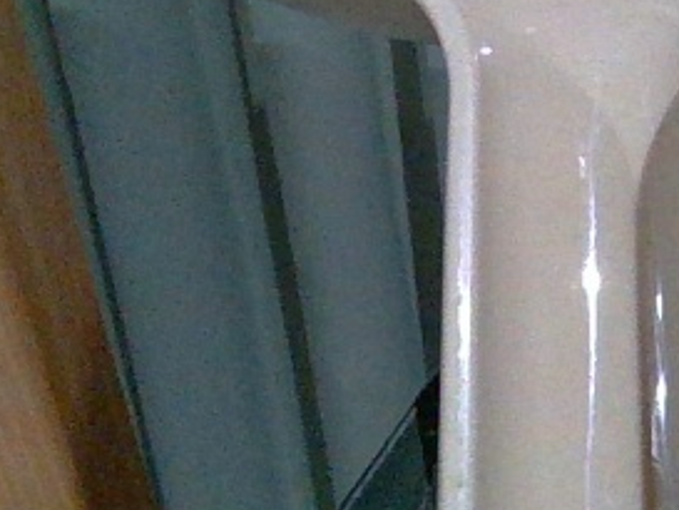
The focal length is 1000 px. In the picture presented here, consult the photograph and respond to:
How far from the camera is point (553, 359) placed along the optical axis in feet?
0.293

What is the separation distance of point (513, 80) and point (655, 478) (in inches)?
1.57

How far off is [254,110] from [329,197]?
0.095 m

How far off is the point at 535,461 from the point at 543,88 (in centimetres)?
3.8

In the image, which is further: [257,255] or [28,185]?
[257,255]

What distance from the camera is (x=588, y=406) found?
3.52 inches

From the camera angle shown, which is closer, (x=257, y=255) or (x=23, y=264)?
(x=23, y=264)

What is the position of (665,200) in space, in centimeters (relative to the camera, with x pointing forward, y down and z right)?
(9.1, -0.5, 3.1)

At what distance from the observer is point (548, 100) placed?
10.0 centimetres

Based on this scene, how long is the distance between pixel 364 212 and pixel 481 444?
0.784 meters

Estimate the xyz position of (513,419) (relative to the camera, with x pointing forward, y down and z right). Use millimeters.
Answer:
(84, 14, 15)

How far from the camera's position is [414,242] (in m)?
0.875

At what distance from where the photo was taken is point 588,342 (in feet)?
0.301

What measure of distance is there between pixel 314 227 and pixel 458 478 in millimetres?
795

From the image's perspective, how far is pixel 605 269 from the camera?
9.5cm

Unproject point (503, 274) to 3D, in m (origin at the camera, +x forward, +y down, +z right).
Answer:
(0.087, 0.002, 0.015)

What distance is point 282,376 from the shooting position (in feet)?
3.112

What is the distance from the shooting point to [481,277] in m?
0.083

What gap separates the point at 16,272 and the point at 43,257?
0.020 meters

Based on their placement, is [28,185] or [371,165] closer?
[28,185]

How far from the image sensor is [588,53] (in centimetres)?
10.9
